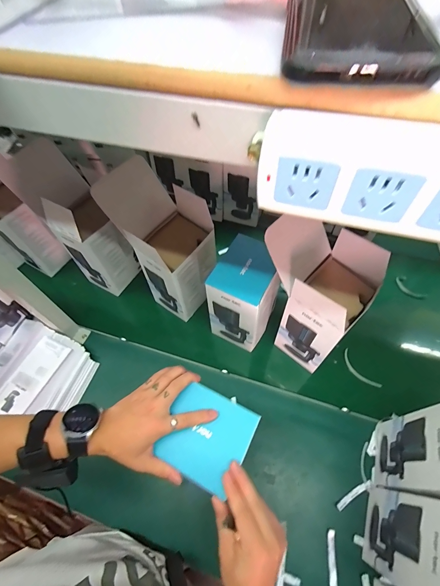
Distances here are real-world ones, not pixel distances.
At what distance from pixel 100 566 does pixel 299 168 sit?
18.56 inches

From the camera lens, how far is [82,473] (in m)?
0.60

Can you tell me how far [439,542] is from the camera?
341 mm

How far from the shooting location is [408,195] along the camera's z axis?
150mm

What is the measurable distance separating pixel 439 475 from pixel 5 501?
3.837 feet

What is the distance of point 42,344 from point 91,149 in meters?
0.70

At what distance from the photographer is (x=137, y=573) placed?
365 millimetres

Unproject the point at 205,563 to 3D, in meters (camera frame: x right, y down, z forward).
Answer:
(-0.027, 0.485, 0.506)

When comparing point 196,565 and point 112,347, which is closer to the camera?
point 196,565

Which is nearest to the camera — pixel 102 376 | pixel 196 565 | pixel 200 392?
pixel 200 392

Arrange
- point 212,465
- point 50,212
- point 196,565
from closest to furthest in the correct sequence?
1. point 212,465
2. point 196,565
3. point 50,212

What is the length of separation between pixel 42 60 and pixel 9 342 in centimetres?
69.8

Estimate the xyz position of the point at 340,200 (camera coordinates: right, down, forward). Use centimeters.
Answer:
(7.1, -5.4, 16.6)

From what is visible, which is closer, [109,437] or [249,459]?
[109,437]

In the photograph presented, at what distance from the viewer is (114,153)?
1.04m

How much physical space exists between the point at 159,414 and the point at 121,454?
0.07 metres

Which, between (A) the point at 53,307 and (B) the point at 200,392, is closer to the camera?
(B) the point at 200,392

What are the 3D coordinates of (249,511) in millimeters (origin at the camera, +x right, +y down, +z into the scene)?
(36, 265, 341)

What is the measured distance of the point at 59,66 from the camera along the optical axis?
18.3 cm

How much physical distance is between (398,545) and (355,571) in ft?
0.46

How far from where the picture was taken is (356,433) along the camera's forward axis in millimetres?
604

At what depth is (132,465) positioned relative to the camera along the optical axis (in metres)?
0.37

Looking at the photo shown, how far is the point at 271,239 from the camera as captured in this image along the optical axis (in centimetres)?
48.0
